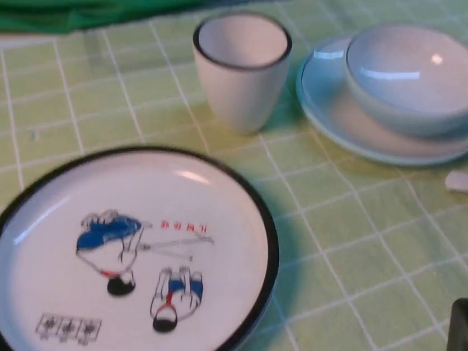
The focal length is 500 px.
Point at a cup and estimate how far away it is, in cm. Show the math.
Location: (242, 40)
Opposite edges: (197, 73), (287, 73)
Size in pixels = 287 − 197 = 90 px
True size ≈ 6.9 cm
Depth = focal length × true size ÷ size in pixels = 500 × 6.9 ÷ 90 = 38.3 cm
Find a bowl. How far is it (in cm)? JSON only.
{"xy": [416, 74], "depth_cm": 48.7}
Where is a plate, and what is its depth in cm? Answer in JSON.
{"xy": [127, 270], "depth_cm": 34.0}
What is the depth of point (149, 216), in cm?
36.7
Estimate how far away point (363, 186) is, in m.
0.415
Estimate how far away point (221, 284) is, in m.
0.339
